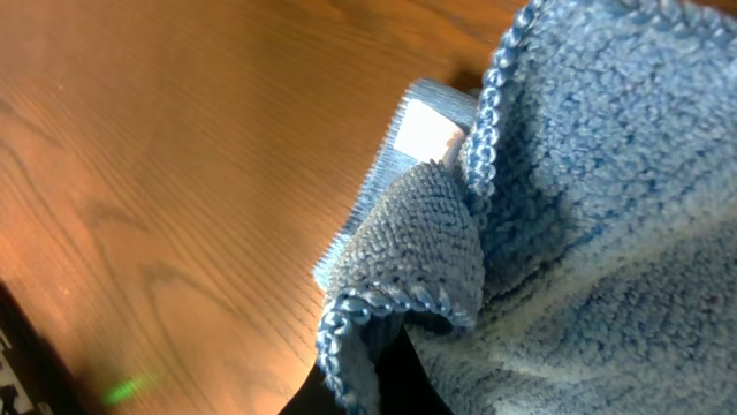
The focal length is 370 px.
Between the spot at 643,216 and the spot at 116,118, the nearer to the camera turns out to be the spot at 643,216.
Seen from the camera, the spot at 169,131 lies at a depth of 10.2in.
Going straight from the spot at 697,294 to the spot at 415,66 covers 5.3in.
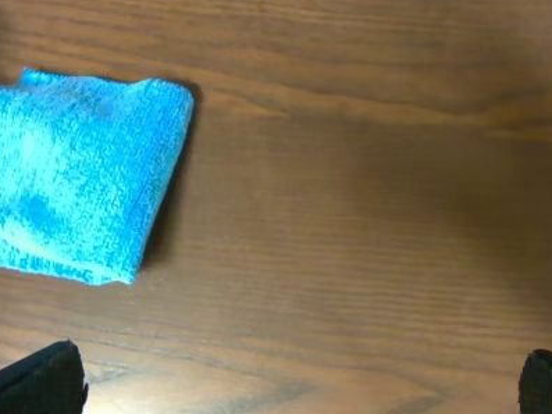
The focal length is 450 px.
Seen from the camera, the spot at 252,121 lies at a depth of 12.6in.
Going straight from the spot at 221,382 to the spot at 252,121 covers 6.9in.
